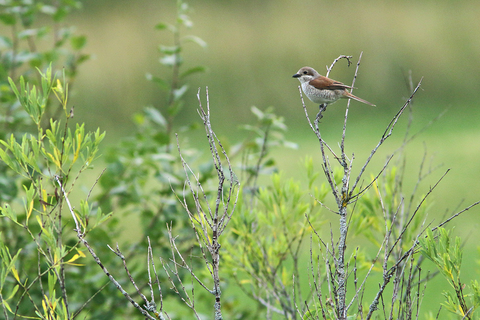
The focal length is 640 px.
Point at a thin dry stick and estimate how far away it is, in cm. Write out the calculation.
Pixel: (384, 138)
Edges: (348, 197), (422, 77)
Size in pixels = √((422 − 348)² + (197 − 77)²) = 141 px
True size ≈ 24.0 cm
Depth = focal length × true size / size in pixels = 640 × 24.0 / 141 = 108.9 cm
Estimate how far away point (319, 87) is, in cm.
128.4
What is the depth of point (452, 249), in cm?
109.5
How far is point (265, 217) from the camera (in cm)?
158.7
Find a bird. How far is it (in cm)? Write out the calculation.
Pixel: (323, 89)
Edges: (293, 75), (374, 105)
Size in pixels = √((374 − 293)² + (105 − 75)²) = 86 px
True size ≈ 17.5 cm
Depth = focal length × true size / size in pixels = 640 × 17.5 / 86 = 130.2 cm
